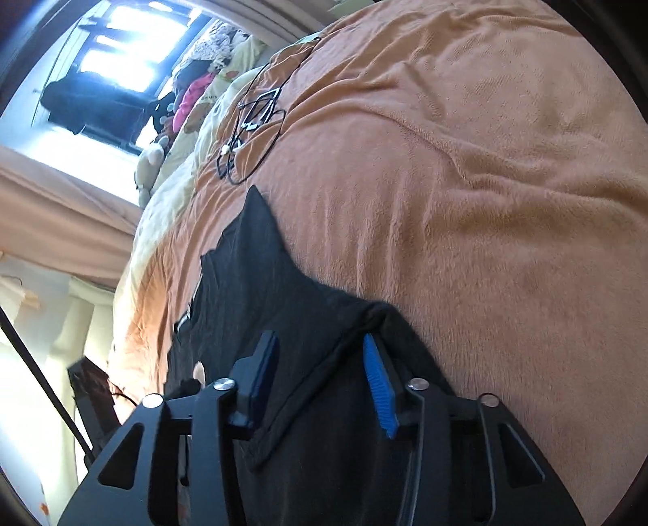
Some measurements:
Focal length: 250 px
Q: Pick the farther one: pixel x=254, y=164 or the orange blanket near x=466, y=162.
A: Pixel x=254, y=164.
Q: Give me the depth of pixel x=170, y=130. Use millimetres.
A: Around 1231 mm.
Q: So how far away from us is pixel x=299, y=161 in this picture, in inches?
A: Around 10.7 in.
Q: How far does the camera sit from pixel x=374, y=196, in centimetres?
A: Around 17.6 cm.
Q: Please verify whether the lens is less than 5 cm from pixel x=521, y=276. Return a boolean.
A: False
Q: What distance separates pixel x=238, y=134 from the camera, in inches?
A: Around 19.1 in.
